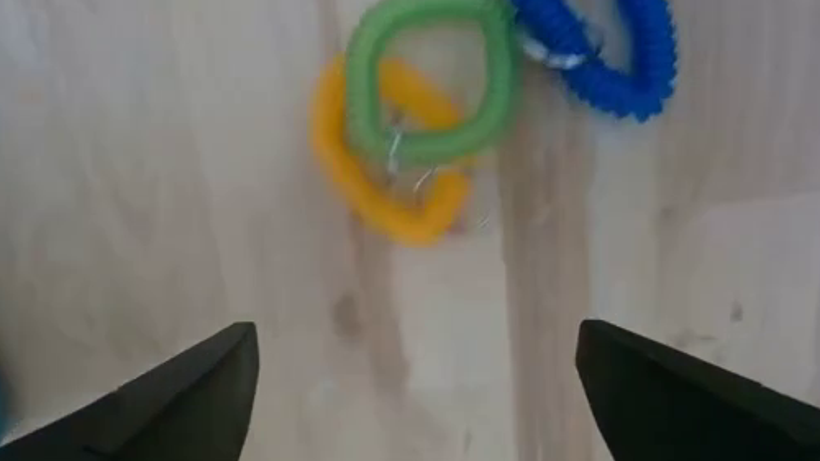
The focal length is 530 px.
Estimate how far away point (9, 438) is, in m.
0.187
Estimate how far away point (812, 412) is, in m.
0.067
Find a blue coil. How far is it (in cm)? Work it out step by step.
Location: (630, 94)
Edges: (528, 33), (674, 33)
Size in pixels = 674 − 528 = 146 px
Actual size ≈ 3.6 cm
Depth = focal length × actual size / size in pixels = 530 × 3.6 / 146 = 13.1 cm
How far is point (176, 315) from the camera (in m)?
0.171
